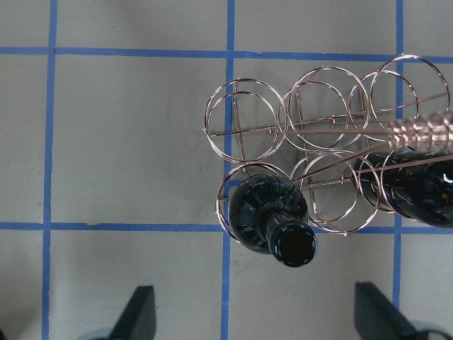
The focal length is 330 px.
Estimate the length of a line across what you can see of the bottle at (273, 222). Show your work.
Real size ≈ 6.7 cm
Edges: (261, 252), (291, 183)
Apparent size = √((291 − 261)² + (252 − 183)²) = 75 px
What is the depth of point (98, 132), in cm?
44.4
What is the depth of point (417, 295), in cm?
45.4
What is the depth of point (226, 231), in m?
0.440
